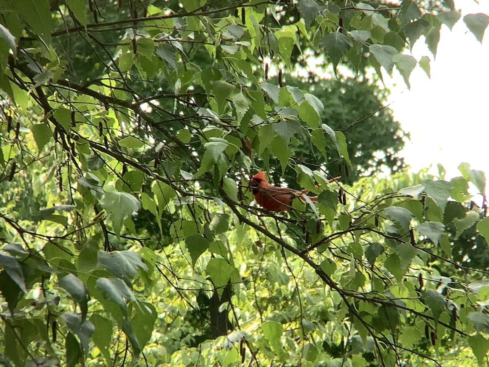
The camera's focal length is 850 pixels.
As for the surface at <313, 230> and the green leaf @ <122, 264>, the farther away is the surface at <313, 230>.
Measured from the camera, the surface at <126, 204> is 124.5 cm away.
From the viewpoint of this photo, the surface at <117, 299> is 106.5 cm away.
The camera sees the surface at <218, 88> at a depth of 137.9 cm.
